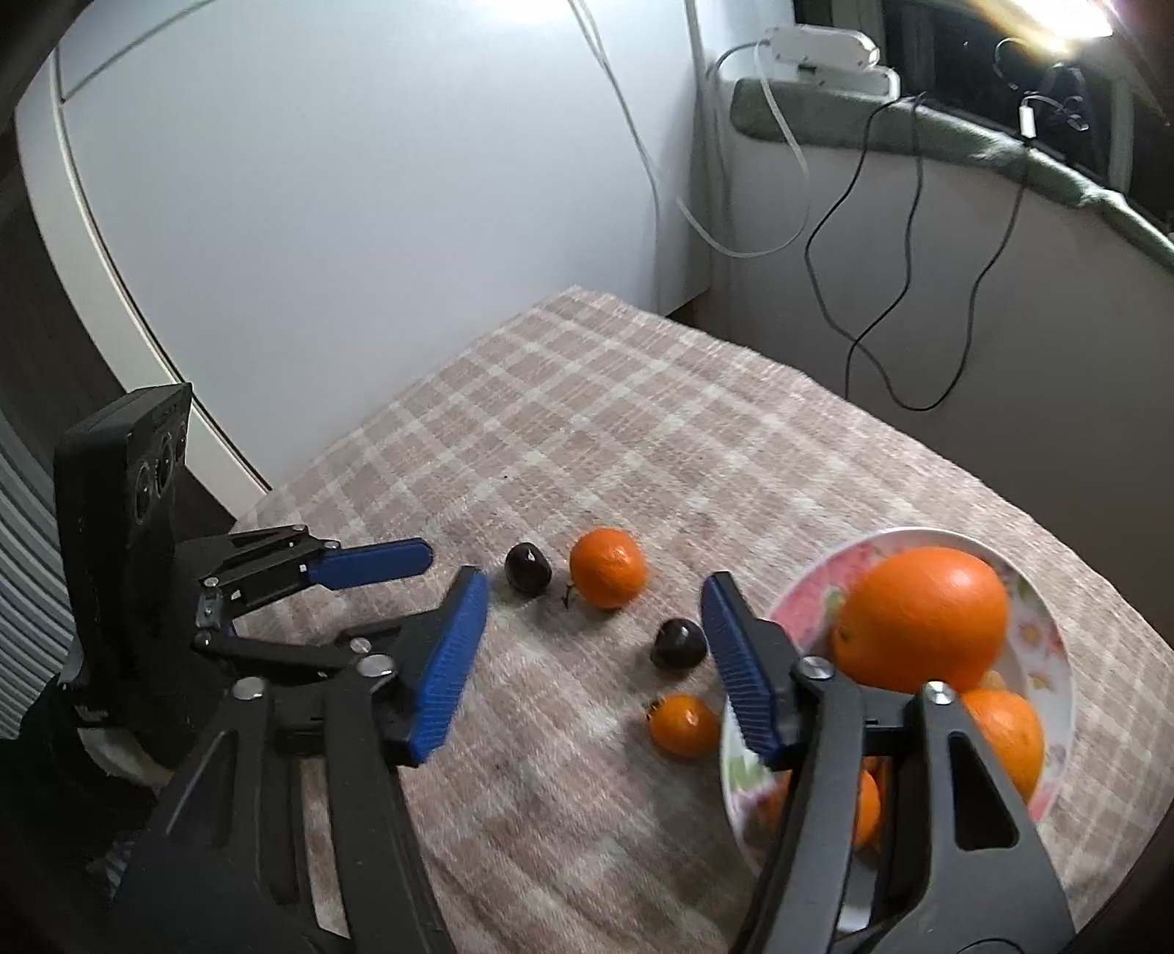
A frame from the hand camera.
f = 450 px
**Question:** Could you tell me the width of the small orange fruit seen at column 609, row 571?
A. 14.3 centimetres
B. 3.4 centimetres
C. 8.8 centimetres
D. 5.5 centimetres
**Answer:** B. 3.4 centimetres

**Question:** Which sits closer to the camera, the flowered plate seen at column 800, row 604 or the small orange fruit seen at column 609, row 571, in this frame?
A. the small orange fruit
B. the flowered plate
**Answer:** B. the flowered plate

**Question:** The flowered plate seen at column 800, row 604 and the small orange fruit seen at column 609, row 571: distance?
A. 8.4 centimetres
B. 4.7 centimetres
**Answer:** A. 8.4 centimetres

